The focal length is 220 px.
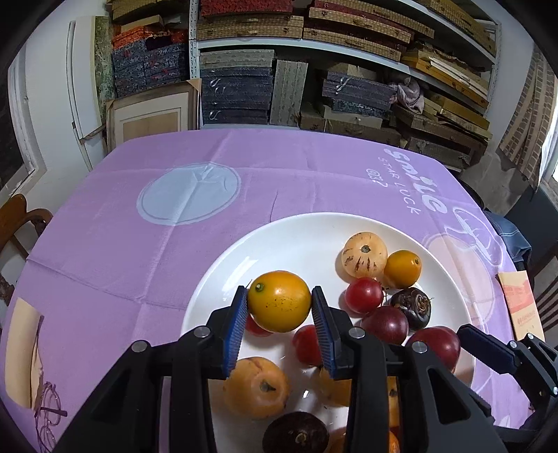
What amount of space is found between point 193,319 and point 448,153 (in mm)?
1534

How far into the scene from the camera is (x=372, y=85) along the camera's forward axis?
34.47 inches

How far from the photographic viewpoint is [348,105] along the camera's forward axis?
0.956m

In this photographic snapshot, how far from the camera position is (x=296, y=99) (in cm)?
99.2

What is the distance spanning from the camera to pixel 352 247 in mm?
190

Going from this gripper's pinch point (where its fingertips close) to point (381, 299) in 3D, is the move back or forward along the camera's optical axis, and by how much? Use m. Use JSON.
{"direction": "forward", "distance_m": 0.029}

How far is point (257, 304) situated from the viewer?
0.109 m

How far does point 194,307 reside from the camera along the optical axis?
141mm

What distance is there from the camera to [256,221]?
258mm

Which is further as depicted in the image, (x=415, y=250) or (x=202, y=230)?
(x=202, y=230)

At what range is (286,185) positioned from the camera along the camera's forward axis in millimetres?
314

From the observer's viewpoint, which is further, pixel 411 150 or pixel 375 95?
pixel 411 150

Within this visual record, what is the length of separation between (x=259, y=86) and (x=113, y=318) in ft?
3.838

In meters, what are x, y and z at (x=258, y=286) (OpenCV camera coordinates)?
(-0.012, 0.026, 0.112)

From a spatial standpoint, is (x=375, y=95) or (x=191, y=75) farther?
(x=375, y=95)

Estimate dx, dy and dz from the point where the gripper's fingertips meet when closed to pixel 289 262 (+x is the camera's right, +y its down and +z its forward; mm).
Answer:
(9, -11, 70)

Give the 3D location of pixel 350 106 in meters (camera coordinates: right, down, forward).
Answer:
(0.379, -0.708, 0.960)

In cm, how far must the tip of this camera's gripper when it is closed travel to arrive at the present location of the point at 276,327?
2.6

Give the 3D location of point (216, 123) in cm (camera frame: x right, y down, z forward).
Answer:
(-37.2, -65.9, 107.0)

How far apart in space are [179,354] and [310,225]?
17.2cm

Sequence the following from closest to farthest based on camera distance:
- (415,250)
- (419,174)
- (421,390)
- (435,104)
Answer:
(421,390) < (415,250) < (419,174) < (435,104)

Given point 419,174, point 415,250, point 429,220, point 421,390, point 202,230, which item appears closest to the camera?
point 421,390

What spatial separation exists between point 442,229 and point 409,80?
1158 millimetres

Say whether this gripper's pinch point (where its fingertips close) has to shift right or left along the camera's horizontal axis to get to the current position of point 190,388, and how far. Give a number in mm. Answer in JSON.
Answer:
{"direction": "left", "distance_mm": 26}

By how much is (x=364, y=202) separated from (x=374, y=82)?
3.448ft

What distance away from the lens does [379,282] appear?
180 mm

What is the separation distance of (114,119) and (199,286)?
137.5 cm
